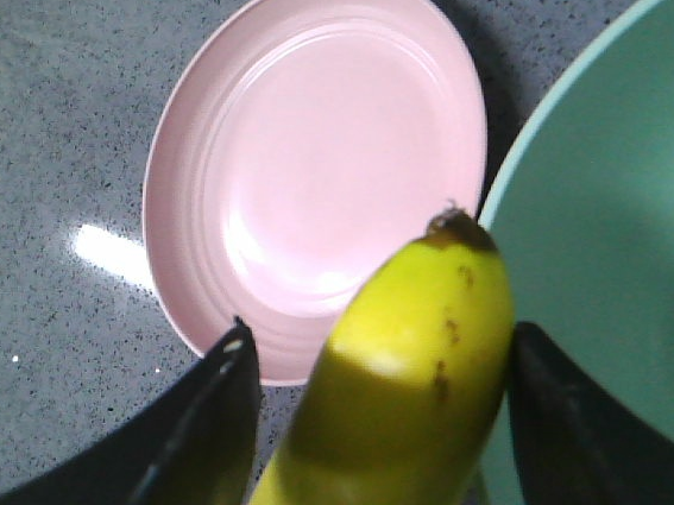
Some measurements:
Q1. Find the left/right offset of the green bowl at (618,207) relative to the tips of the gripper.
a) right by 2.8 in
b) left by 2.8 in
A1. a

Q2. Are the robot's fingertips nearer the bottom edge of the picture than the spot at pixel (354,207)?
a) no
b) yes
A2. b

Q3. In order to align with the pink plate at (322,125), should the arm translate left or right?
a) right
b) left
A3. b

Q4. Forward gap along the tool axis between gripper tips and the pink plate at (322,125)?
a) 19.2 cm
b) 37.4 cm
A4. a

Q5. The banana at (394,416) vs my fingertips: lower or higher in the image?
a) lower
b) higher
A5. a

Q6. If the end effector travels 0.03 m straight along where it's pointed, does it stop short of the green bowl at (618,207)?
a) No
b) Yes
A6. b

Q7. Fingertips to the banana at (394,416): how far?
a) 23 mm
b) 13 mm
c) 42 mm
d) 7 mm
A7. a

